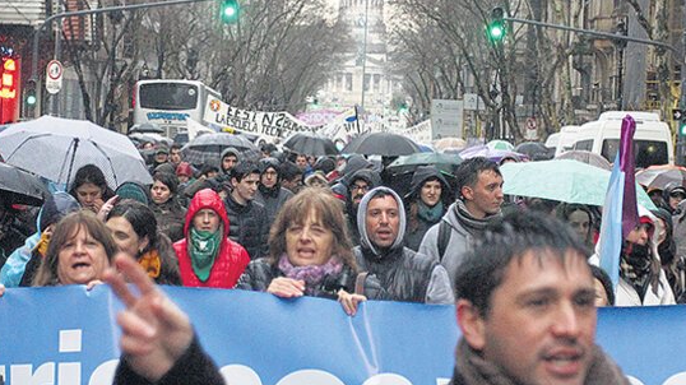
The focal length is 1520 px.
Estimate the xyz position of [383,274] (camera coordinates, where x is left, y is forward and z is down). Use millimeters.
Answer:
(-174, 6611, 358)

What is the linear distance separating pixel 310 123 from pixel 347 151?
1370 inches

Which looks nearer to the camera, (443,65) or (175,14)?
(175,14)

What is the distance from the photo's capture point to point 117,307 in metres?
5.45

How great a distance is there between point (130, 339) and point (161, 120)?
155 ft

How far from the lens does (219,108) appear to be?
38.2 metres

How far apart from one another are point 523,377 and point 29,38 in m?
46.8

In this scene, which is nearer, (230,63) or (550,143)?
(550,143)

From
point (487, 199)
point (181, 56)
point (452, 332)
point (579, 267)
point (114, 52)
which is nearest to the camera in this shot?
point (579, 267)

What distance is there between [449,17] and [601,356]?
60.5 m

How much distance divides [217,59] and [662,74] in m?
37.5

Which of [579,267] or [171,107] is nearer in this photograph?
[579,267]

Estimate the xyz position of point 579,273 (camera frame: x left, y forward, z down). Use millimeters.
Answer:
(-387, 2510, 133)

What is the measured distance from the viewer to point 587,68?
7022cm

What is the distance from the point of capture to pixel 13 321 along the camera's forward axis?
5.59 meters

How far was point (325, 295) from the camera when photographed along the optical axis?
240 inches

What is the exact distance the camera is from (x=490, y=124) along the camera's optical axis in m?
64.5

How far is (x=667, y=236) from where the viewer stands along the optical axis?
8627 millimetres

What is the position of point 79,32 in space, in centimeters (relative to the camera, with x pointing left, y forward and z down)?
(841, 4804, -512)

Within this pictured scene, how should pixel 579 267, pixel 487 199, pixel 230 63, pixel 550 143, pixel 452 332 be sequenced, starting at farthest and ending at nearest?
pixel 230 63 → pixel 550 143 → pixel 487 199 → pixel 452 332 → pixel 579 267

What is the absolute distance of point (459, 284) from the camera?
260 cm

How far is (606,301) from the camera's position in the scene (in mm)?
5860

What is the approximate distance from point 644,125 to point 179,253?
20.1 m
